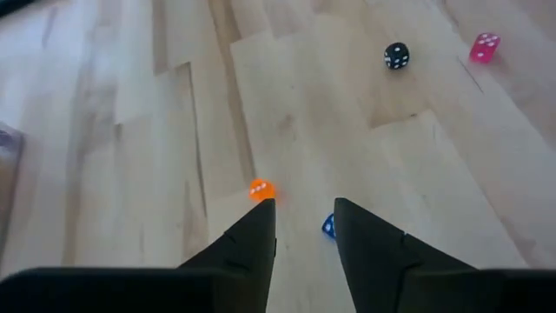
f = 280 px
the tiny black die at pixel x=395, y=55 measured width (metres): 0.02
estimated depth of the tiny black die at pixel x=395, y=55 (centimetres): 21
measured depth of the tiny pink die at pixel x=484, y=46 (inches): 8
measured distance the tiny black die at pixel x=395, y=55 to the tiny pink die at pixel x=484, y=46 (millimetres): 57
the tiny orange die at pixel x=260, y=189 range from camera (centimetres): 19
